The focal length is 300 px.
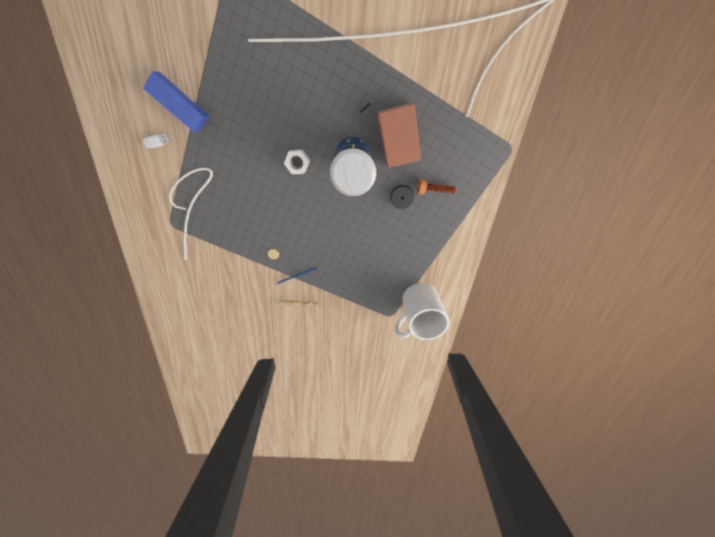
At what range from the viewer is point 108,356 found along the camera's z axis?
184.4 cm

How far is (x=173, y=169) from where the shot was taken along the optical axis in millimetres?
465

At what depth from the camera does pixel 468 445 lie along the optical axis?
237.6 centimetres

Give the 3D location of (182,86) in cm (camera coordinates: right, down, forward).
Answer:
(-24.1, -25.0, 41.1)

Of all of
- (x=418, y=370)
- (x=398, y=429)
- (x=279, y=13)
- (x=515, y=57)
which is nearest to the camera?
(x=279, y=13)

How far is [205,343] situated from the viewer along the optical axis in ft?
2.107

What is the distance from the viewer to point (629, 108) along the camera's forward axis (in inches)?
48.03

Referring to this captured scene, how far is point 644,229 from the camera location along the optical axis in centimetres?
148.4

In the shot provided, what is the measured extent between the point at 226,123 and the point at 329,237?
8.96 inches

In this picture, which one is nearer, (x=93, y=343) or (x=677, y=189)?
(x=677, y=189)

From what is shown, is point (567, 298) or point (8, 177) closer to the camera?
point (8, 177)

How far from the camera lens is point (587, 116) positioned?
48.50 inches

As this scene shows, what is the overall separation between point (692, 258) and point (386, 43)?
6.883 feet

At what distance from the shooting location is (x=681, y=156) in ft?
4.317

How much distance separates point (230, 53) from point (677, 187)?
1924 mm

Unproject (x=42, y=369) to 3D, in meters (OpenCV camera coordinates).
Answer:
(-1.991, 0.636, 1.889)

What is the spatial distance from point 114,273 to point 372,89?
1.743 m

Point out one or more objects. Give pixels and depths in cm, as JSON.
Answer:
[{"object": "coin", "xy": [273, 254], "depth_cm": 53.7}, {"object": "bolt", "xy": [434, 187], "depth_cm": 46.9}, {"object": "block", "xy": [399, 134], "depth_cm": 41.6}, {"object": "nut", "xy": [292, 166], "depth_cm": 45.6}, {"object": "gear", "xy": [405, 196], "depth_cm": 48.1}, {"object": "can", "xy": [353, 167], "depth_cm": 33.8}]
